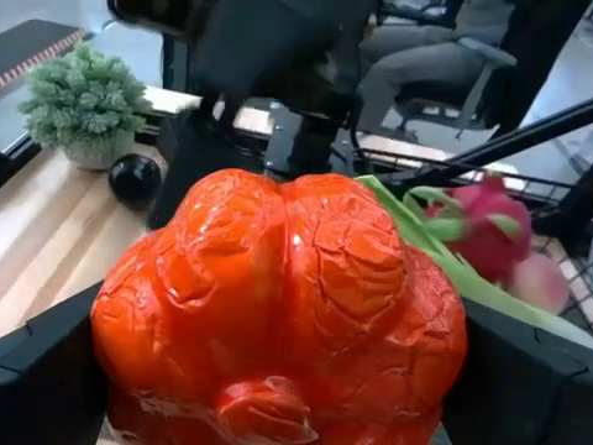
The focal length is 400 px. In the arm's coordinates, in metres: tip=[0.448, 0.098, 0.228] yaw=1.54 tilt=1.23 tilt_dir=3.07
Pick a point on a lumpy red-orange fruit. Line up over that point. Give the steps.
Lumpy red-orange fruit: pixel (285, 297)
Spot straight below the gripper: (274, 295)
Error right in the image ≈ -0.005 m (measured in the arm's xy plane; from this camera angle, the point appears right of the landing spot)
Error up in the image ≈ -0.026 m
Image right, in the arm's axes = (cos(yaw), sin(yaw)) = (cos(1.54), sin(1.54)) = (0.031, 1.000)
Image up, in the arm's axes = (-sin(yaw), cos(yaw)) = (-1.000, 0.031)
Move = error right · image right + error up · image up = -0.005 · (0.031, 1.000) + (-0.026) · (-1.000, 0.031) = (0.026, -0.006) m
Goal = tip + move = (0.448, 0.098) + (0.026, -0.006) = (0.474, 0.092) m
Distance to move = √(0.026² + (-0.006)²) = 0.027 m
Lined up already (within 0.02 m)? 0.027 ≥ 0.02, so no
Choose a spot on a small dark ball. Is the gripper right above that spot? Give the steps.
Small dark ball: pixel (136, 179)
Spot straight below the gripper: (274, 295)
Error right in the image ≈ -0.104 m
Error up in the image ≈ 0.308 m
Image right, in the arm's axes = (cos(yaw), sin(yaw)) = (cos(1.54), sin(1.54)) = (0.031, 1.000)
Image up, in the arm's axes = (-sin(yaw), cos(yaw)) = (-1.000, 0.031)
Move = error right · image right + error up · image up = -0.104 · (0.031, 1.000) + 0.308 · (-1.000, 0.031) = (-0.311, -0.094) m
Goal = tip + move = (0.448, 0.098) + (-0.311, -0.094) = (0.137, 0.004) m
Distance to move = √((-0.311)² + (-0.094)²) = 0.325 m
Lined up (within 0.02 m)? 0.325 ≥ 0.02, so no
